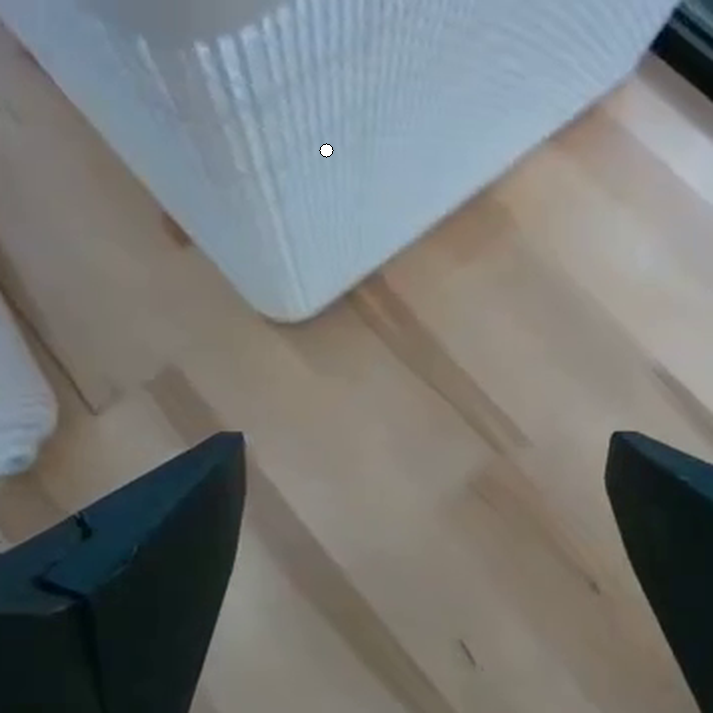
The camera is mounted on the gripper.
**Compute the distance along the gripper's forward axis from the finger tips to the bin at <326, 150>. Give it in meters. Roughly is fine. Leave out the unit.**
0.10

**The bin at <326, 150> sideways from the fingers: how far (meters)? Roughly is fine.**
0.03 to the left

